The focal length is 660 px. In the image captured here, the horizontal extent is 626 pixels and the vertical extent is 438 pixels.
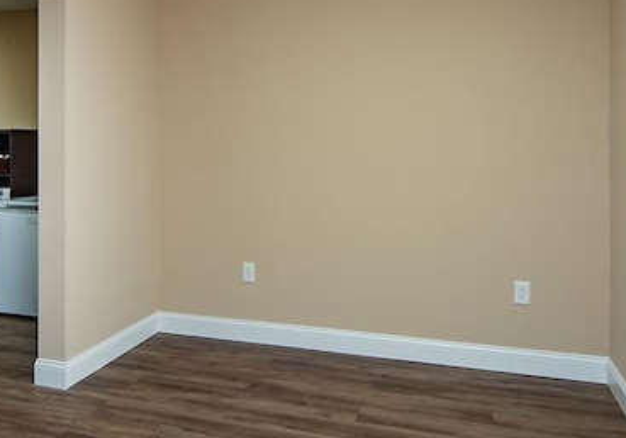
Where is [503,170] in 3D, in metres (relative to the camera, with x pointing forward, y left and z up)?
(3.74, -1.02, 0.27)

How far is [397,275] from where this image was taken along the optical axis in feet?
12.9

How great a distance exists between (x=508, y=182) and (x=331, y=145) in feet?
3.26

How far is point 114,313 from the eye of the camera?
12.5 feet

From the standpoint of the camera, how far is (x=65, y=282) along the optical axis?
330 cm

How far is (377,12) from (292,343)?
2.04 metres

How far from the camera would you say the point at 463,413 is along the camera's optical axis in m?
3.24

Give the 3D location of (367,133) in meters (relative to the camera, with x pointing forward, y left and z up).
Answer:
(3.90, -0.31, 0.50)

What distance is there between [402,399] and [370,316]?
710mm

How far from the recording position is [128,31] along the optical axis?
3.79 meters

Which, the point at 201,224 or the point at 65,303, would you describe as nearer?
the point at 65,303

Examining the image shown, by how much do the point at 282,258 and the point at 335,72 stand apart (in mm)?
1175

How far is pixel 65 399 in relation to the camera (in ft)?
10.5

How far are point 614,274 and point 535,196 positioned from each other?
0.54 meters

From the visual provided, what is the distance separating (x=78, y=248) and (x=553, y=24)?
9.08ft

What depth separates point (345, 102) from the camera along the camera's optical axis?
3.91 metres

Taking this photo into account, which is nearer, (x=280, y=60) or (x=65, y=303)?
(x=65, y=303)

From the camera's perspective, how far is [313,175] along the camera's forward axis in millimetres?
4015

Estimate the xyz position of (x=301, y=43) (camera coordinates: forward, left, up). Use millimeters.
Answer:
(3951, 74, 1058)

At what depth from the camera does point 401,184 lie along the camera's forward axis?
387cm

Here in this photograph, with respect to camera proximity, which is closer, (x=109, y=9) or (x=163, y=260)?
(x=109, y=9)
